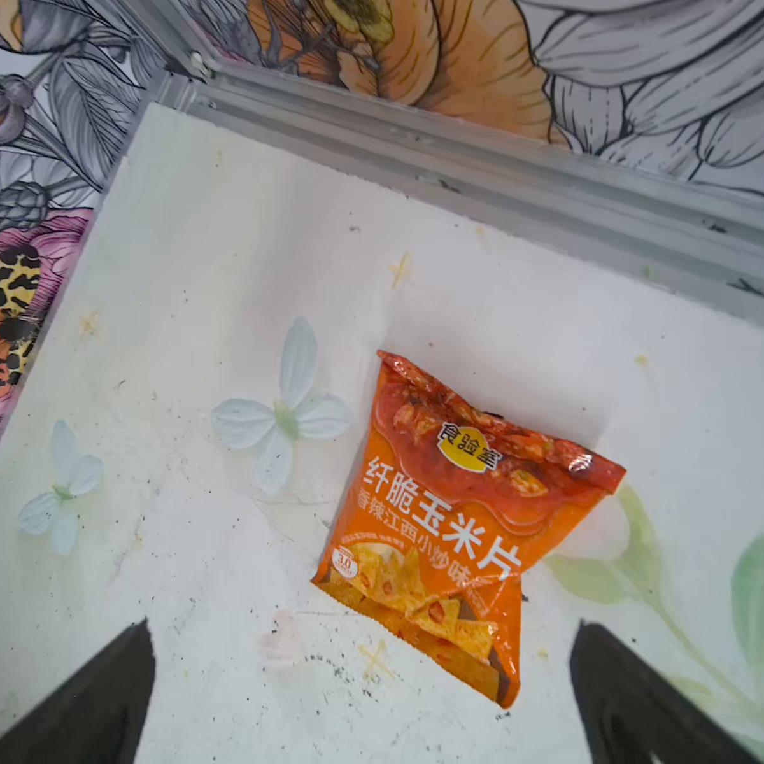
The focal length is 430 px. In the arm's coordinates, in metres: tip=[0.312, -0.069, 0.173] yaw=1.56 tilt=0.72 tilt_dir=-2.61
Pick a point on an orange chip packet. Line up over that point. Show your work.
Orange chip packet: pixel (451, 529)
Spot straight below the gripper: (458, 551)
Error right in the picture: about -0.004 m
Error up in the picture: about 0.009 m
Picture right, in the arm's axes = (cos(yaw), sin(yaw)) = (cos(1.56), sin(1.56)) = (0.011, 1.000)
Picture up, in the arm's axes = (-sin(yaw), cos(yaw)) = (-1.000, 0.011)
Move = error right * picture right + error up * picture up = -0.004 * (0.011, 1.000) + 0.009 * (-1.000, 0.011) = (-0.009, -0.004) m
Target = tip + move = (0.312, -0.069) + (-0.009, -0.004) = (0.303, -0.073) m
Length of the move = sqrt((-0.009)^2 + (-0.004)^2) = 0.010 m
Already lined up (within 0.02 m)? 0.010 < 0.02, so yes
